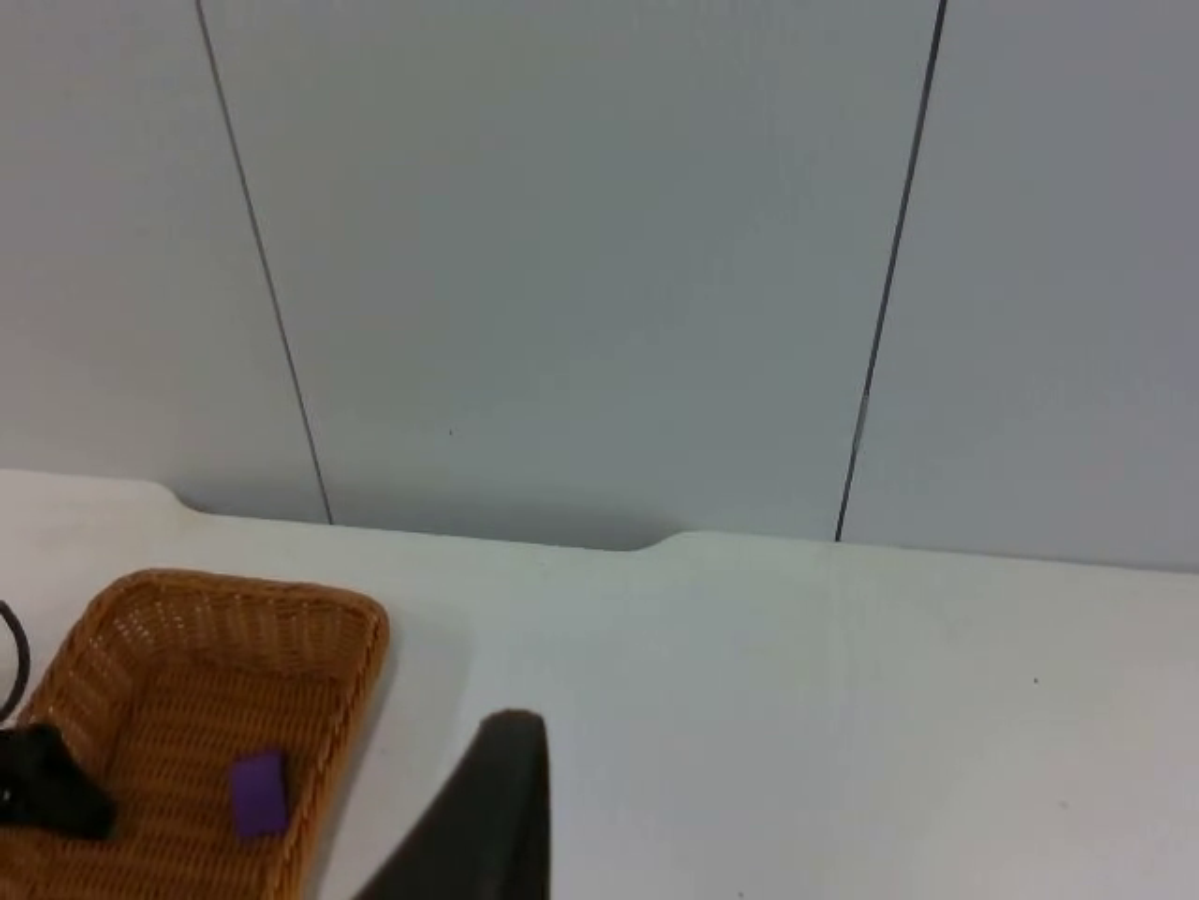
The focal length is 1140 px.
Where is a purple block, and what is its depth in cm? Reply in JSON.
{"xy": [255, 777], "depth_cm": 66.7}
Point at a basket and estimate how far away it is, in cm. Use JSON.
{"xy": [184, 674], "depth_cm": 76.1}
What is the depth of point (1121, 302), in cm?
66.1
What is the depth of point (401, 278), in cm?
72.9
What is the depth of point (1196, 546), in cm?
79.6
